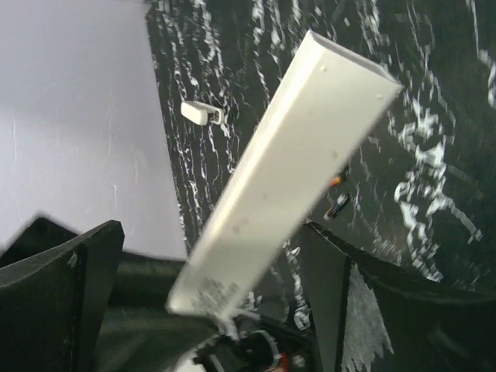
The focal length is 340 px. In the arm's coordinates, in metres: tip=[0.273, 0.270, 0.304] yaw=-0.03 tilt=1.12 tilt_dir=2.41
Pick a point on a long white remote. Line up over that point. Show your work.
Long white remote: at (336, 92)
Spot straight below the gripper: (484, 164)
Error right in the image ≈ 0.053 m, ignoring height (the point only appears left of the landing spot because of the viewpoint)
Error up in the image ≈ 0.058 m
Image right, in the arm's axes = (cos(yaw), sin(yaw)) = (cos(-0.03), sin(-0.03)) = (1.000, -0.030)
Image up, in the arm's axes = (-sin(yaw), cos(yaw)) = (0.030, 1.000)
Move = error right × image right + error up × image up = 0.053 × (1.000, -0.030) + 0.058 × (0.030, 1.000) = (0.055, 0.056) m
New position = tip + move = (0.273, 0.270) + (0.055, 0.056) = (0.328, 0.326) m
Distance to move = √(0.055² + 0.056²) = 0.078 m
Lined up already (within 0.02 m)? 0.078 ≥ 0.02, so no
